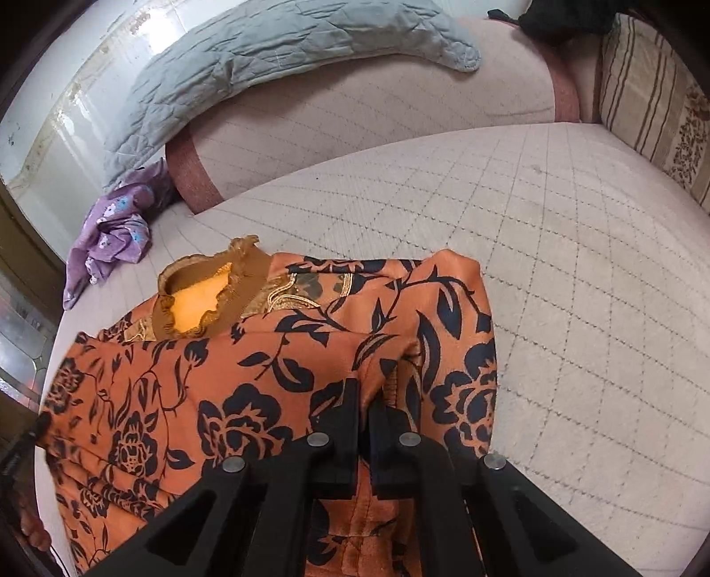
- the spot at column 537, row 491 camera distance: 5.1 cm
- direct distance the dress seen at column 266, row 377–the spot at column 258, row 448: 4.0 cm
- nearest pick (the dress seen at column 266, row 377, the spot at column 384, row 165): the dress seen at column 266, row 377
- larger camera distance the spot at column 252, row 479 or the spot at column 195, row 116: the spot at column 195, row 116
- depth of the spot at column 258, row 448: 12.5 cm
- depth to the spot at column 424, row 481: 6.0 cm
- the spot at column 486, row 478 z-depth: 6.0 cm
